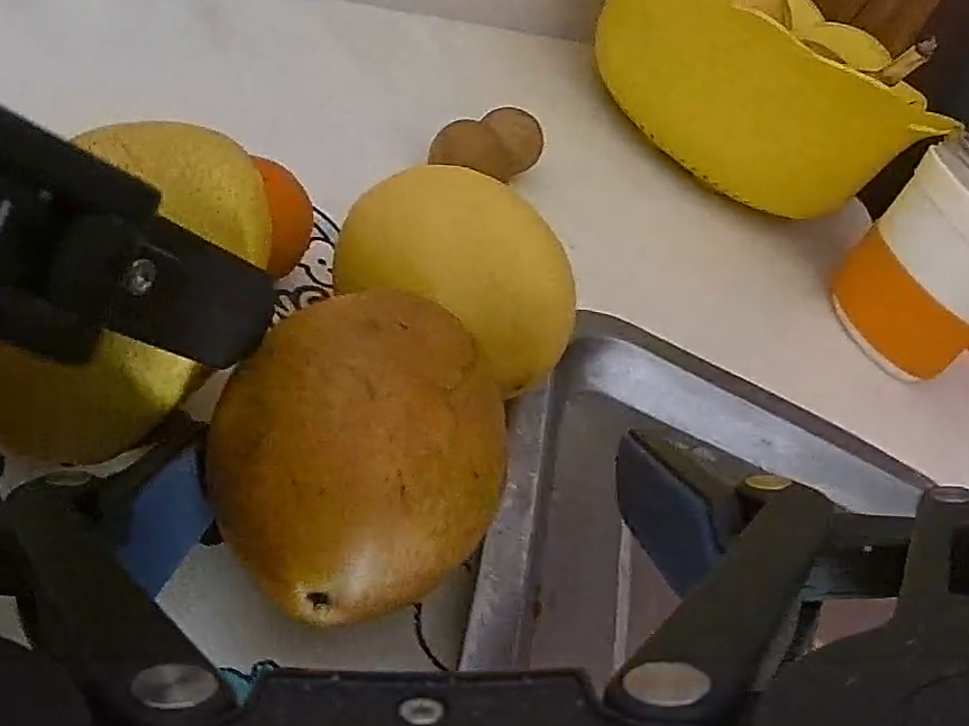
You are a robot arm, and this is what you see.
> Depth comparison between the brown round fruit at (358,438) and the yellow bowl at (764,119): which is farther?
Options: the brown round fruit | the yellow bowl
the yellow bowl
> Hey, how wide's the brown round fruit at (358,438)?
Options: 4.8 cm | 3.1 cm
4.8 cm
